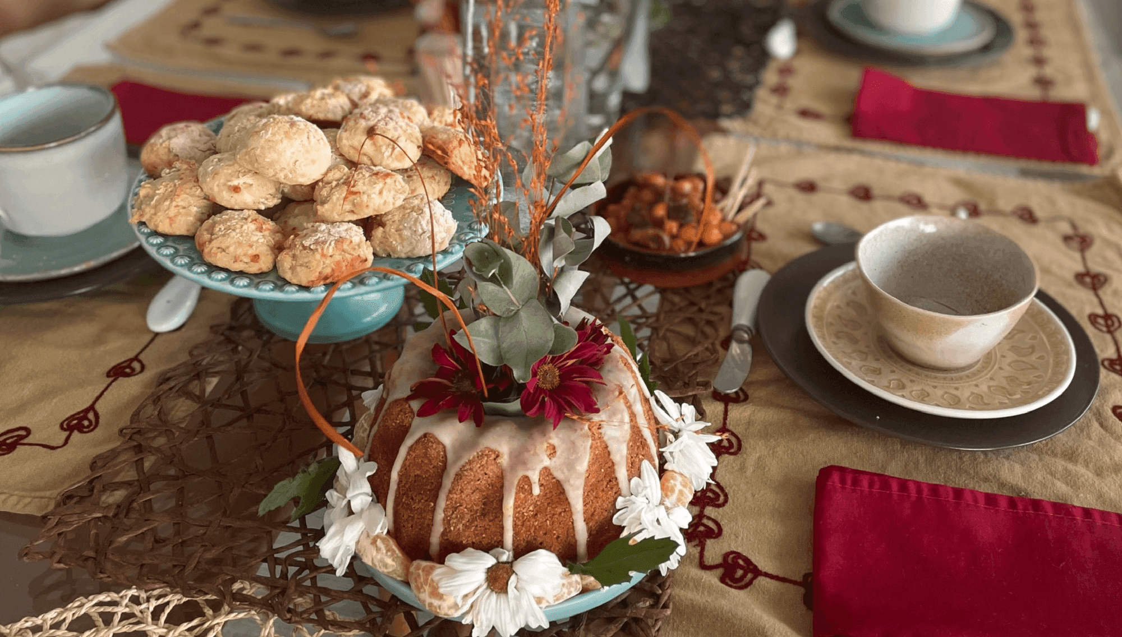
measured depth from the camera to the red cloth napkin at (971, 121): 1.00 metres
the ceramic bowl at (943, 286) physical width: 0.11 metres
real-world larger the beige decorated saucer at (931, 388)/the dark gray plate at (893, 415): the dark gray plate
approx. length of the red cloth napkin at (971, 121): 0.23 metres
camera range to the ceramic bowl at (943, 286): 0.70 metres
